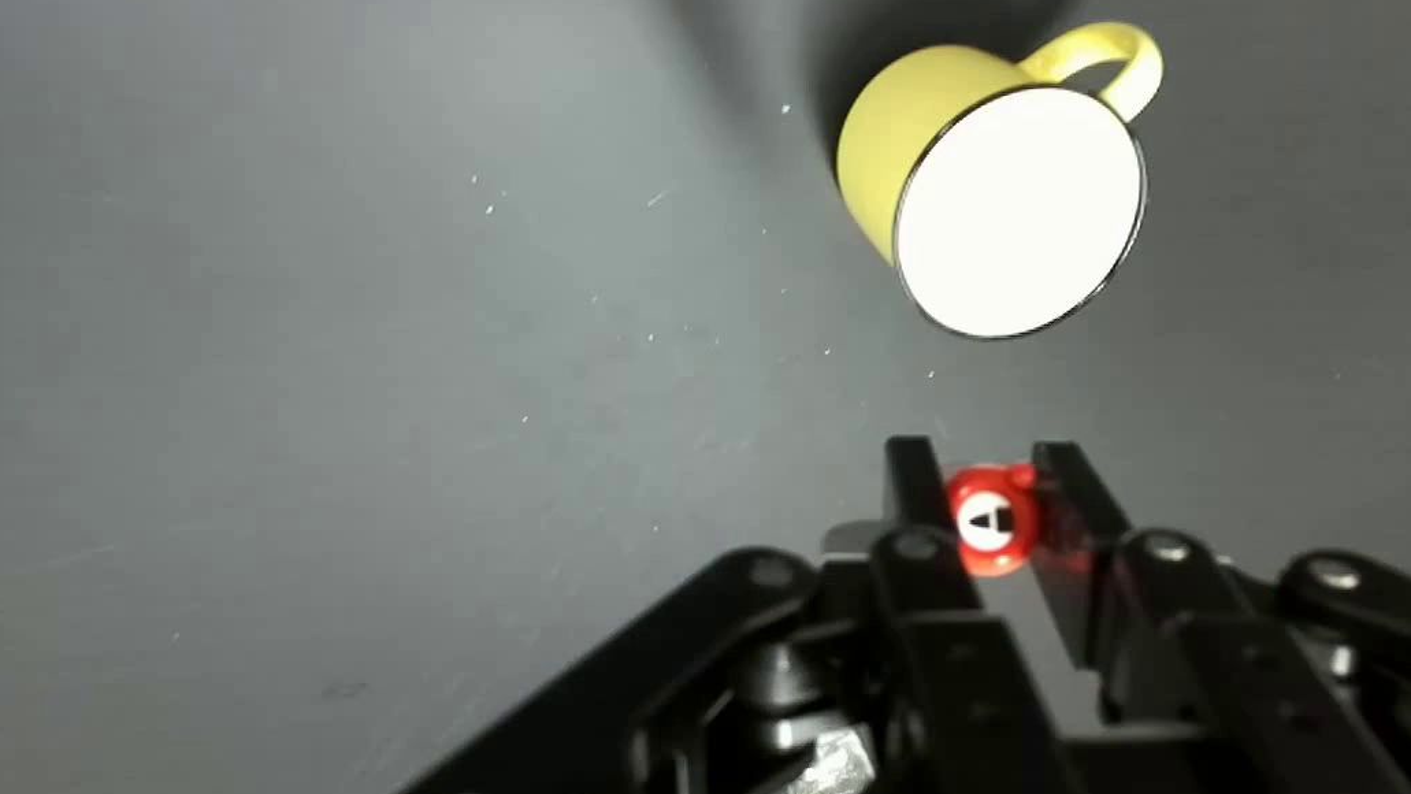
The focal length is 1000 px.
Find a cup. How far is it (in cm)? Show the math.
Pixel: (988, 166)
Opposite edges: (848, 208), (1142, 167)
Apparent span = sqrt((1142 - 848)**2 + (208 - 167)**2) = 297 px
Real span ~ 10.8 cm
Depth = focal length * real span / apparent span = 1000 * 10.8 / 297 = 36.4 cm
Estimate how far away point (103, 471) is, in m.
0.39
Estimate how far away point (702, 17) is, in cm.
37.0
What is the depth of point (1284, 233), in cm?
50.4
